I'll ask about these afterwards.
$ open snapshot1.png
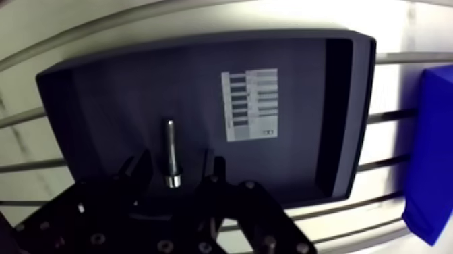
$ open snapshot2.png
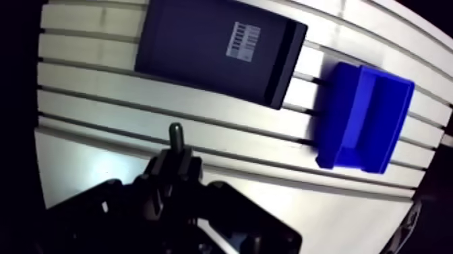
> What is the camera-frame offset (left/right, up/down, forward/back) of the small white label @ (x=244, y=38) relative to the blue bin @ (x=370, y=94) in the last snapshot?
0.213m to the left / 0.067m up / 0.036m back
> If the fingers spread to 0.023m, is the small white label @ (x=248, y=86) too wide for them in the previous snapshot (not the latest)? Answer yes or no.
yes
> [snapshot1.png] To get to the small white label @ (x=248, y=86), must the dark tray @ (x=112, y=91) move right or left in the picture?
right
